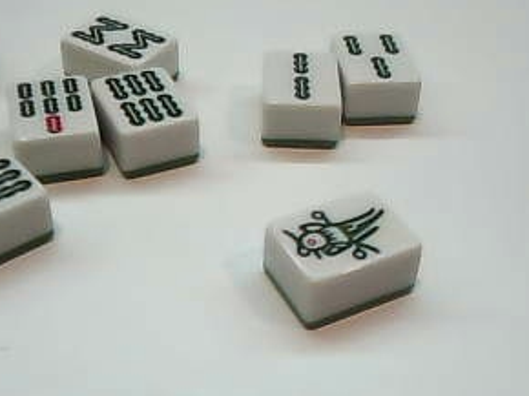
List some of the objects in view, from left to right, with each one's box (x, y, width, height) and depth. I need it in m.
1. white mahjong tile: [7, 77, 97, 105]; 0.317 m
2. white mahjong tile: [60, 15, 119, 63]; 0.371 m
3. white mahjong tile: [91, 68, 108, 109]; 0.322 m
4. white mahjong tile: [261, 51, 82, 97]; 0.338 m
5. white mahjong tile: [264, 195, 157, 133]; 0.264 m
6. white mahjong tile: [332, 33, 89, 91]; 0.352 m

